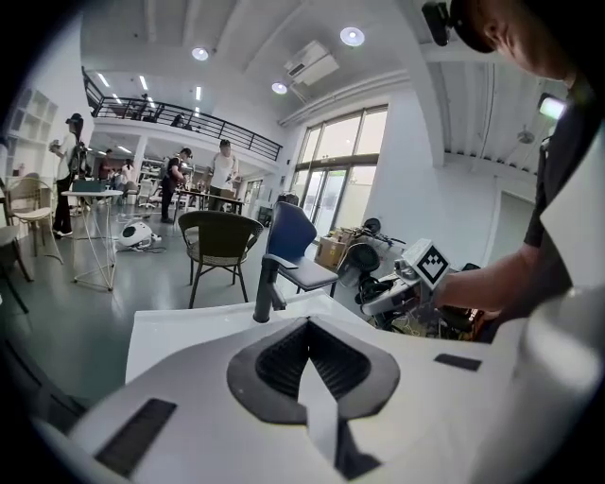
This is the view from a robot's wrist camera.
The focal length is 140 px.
The point at <241, 126> — depth?
a. 75.6 feet
b. 43.4 feet
c. 24.9 feet
d. 14.3 feet
d.

The black faucet at <267, 288> — depth?
a. 0.6 feet
b. 1.0 feet
b.

The point at <423, 167> — depth?
a. 3.5 feet
b. 6.6 feet
b.

The point at <283, 133> — depth?
a. 17.6 feet
b. 26.8 feet
c. 11.6 feet
a.

The point at <388, 264> — depth?
a. 19.9 feet
b. 6.6 feet
c. 3.8 feet
d. 11.4 feet
b.

